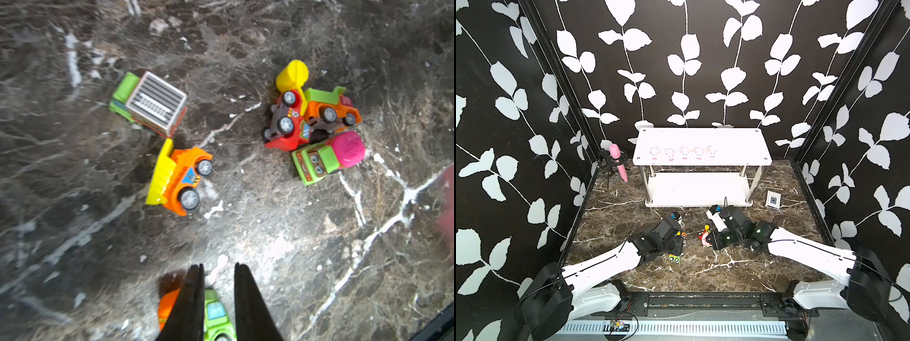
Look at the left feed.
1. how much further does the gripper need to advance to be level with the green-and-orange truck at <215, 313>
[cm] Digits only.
1.6
